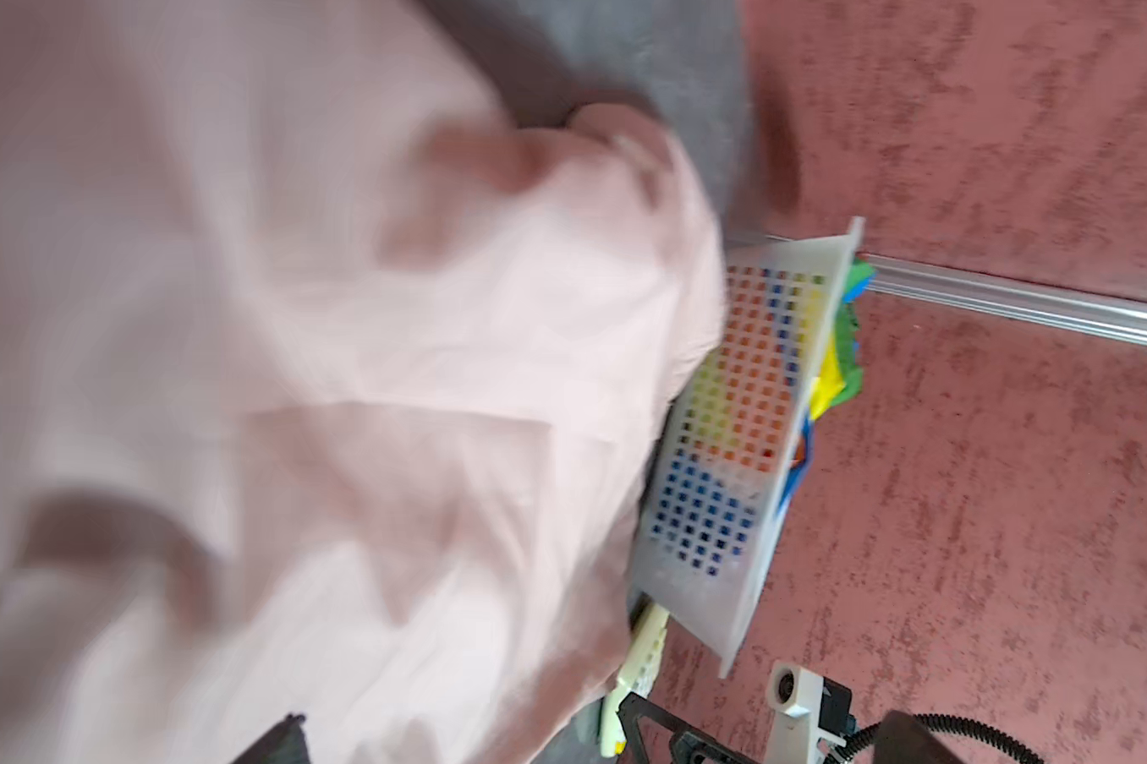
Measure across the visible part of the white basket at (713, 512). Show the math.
Physical size ≈ 29.5 cm
Edge pixels: (683, 624), (788, 241)
Size in the image = √((788 − 683)² + (624 − 241)²) = 397 px
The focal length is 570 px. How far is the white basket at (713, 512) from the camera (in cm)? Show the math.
Depth = focal length × physical size ÷ size in the image = 570 × 29.5 ÷ 397 = 42.4 cm
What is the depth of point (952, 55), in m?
0.395
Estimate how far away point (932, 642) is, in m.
0.685
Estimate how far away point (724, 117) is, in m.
0.407
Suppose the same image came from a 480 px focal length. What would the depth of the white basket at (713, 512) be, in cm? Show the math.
Depth = focal length × physical size ÷ size in the image = 480 × 29.5 ÷ 397 = 35.7 cm
